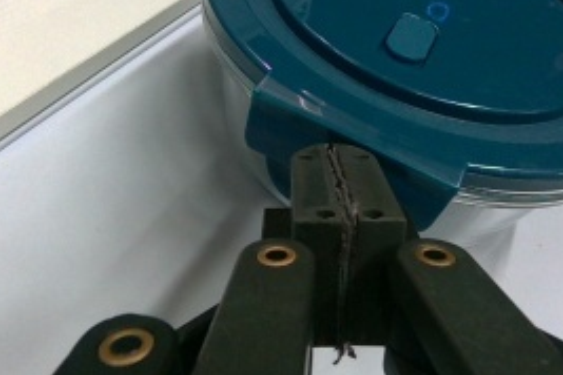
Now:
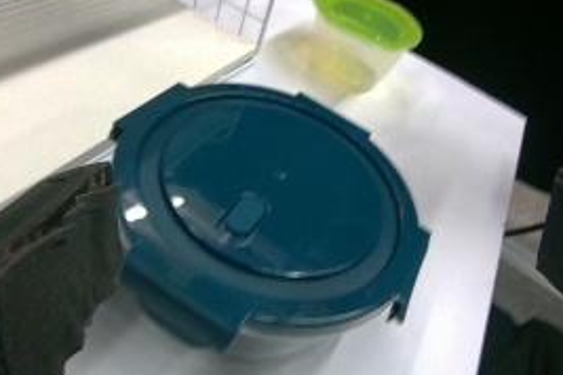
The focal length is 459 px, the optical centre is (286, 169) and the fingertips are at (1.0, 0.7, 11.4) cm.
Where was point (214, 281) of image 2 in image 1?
[403, 123]
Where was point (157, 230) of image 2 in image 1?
[296, 61]
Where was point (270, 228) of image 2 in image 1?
[451, 56]
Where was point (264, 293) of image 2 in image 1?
[476, 138]
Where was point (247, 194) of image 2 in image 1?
[405, 14]
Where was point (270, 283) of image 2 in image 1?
[477, 125]
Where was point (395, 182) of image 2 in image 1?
out of view
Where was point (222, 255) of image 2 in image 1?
[399, 89]
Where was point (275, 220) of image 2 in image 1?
[452, 46]
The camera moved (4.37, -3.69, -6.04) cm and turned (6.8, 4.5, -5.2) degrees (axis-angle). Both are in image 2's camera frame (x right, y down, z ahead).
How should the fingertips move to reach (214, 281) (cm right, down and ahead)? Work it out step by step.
In image 1: (403, 123)
Lens distortion: small
Corrected for the turn = (403, 123) rotated by (-6.8, -4.5, 5.2) degrees = (366, 187)
Parallax in x = 366 - 214 = 152 px
Pixels from centre = 366 - 286 = 80 px
Depth = (focal length · move right - pixels from centre · move ahead) / parallax = (459 · 4.37 - 80 · (-6.04)) / 152 = (2005.83 - (-483.2)) / 152 = 2489.03 / 152 = 16.4 cm
Right of the camera = (x - centre x) · depth / focal length = (214 - 286) · 16.4 / 459 = -2.6 cm
Down from the camera = (y - centre y) · depth / focal length = (281 - 169) · 16.4 / 459 = 4.0 cm
Offset = (right, down, depth) - fingertips = (-2.6, 4.0, 16.4) - (1.0, 0.7, 11.4) = (-3.6, 3.3, 5.0) cm
Is that point where the fingertips would close? no
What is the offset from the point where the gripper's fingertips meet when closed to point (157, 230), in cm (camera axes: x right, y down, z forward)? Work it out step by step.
In image 1: (296, 61)
Lens distortion: small
Corrected for the turn = (296, 61) rotated by (-6.8, -4.5, 5.2) degrees = (267, 117)
Parallax in y = 117 - 230 = -113 px
Pixels from centre = 117 - 169 = -52 px
Depth = (focal length · move down - pixels from centre · move ahead) / parallax = (459 · (-3.69) - (-52) · (-6.04)) / (-113) = (-1693.71 - 314.08) / (-113) = -2007.79 / (-113) = 17.8 cm
Right of the camera = (x - centre x) · depth / focal length = (157 - 286) · 17.8 / 459 = -5.0 cm
Down from the camera = (y - centre y) · depth / focal length = (230 - 169) · 17.8 / 459 = 2.4 cm
Offset = (right, down, depth) - fingertips = (-5.0, 2.4, 17.8) - (1.0, 0.7, 11.4) = (-6.0, 1.7, 6.4) cm
Is that point where the fingertips would close? no
